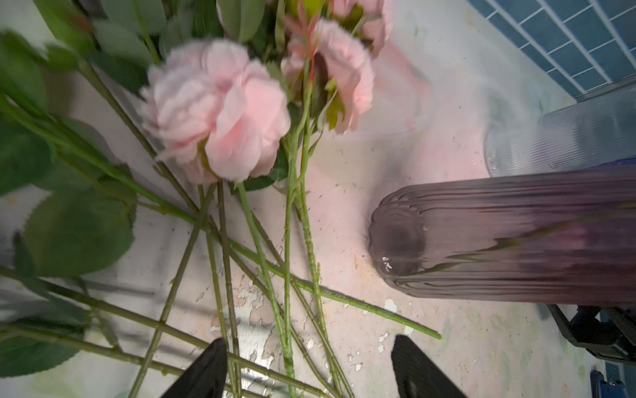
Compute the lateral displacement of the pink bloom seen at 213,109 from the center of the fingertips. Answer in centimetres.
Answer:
5 centimetres left
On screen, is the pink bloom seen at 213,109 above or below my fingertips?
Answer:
above
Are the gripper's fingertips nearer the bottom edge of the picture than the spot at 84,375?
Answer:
no
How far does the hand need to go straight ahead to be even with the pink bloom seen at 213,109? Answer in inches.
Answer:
2 inches
